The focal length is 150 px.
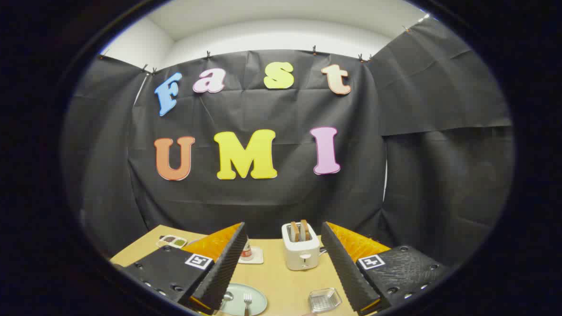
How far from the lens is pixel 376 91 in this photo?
0.843 m

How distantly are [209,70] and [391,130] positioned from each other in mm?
1316

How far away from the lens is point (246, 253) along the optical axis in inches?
19.29

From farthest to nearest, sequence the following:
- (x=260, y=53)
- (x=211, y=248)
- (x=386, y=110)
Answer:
(x=260, y=53), (x=386, y=110), (x=211, y=248)

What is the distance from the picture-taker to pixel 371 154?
0.822 meters

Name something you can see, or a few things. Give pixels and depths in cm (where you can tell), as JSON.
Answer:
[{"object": "white coaster", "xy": [257, 257], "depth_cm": 53.6}, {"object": "spoon", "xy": [227, 297]}, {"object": "white toaster", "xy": [301, 253], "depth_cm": 40.4}, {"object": "small wire cutlery holder", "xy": [324, 300]}, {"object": "pale green plate", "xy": [256, 302]}, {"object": "wooden table", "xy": [283, 282]}]

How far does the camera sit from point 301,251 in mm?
408

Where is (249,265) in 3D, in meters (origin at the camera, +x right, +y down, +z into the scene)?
(-0.137, 0.515, 0.470)

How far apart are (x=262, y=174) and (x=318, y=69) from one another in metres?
0.910

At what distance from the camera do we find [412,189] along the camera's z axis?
566 millimetres

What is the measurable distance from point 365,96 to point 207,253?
1.148 metres

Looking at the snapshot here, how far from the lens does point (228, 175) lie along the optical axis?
819 millimetres

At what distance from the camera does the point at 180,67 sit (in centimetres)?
81.6

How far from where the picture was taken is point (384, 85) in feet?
2.437

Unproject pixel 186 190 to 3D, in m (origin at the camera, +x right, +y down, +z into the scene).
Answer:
(-0.578, 0.224, 0.786)

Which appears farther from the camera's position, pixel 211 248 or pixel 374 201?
pixel 374 201

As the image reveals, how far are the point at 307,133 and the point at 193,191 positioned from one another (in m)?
0.784

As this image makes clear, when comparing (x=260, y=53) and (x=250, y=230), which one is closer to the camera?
(x=250, y=230)
